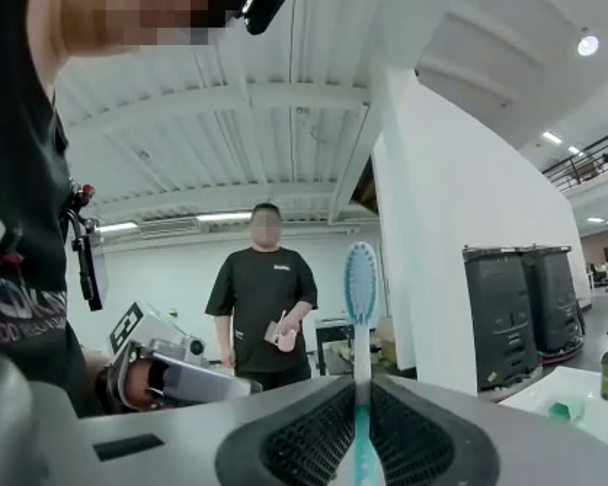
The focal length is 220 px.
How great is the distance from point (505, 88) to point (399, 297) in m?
6.637

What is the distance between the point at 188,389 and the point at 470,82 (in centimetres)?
706.8

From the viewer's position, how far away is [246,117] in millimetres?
2170

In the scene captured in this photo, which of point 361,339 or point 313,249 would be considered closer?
point 361,339

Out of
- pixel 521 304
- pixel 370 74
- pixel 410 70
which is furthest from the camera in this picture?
pixel 370 74

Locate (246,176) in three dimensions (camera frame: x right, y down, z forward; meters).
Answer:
(-0.854, -0.963, 3.280)

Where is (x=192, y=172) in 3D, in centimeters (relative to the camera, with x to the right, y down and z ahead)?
(-156.9, -98.3, 304.6)

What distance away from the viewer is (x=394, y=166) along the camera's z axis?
3.938 ft

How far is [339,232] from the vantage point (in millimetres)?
4631

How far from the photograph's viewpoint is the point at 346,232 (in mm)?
4600

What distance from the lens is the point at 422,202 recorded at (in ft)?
3.227

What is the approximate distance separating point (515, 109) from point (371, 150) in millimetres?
6203

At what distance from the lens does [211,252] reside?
4402 millimetres

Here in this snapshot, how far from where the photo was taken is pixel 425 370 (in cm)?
87.7

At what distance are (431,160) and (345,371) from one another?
6.958 feet

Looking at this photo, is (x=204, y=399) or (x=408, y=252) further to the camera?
(x=408, y=252)

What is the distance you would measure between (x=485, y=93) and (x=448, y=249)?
6584 millimetres

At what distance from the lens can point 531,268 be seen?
1.193m

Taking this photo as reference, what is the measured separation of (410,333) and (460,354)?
0.967 meters

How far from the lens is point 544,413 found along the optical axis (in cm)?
22.6

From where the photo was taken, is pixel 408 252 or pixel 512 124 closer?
pixel 408 252

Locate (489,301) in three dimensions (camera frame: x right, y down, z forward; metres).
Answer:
(1.100, 0.342, 0.987)

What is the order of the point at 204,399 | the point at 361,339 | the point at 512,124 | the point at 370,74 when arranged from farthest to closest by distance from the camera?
the point at 512,124 → the point at 370,74 → the point at 204,399 → the point at 361,339
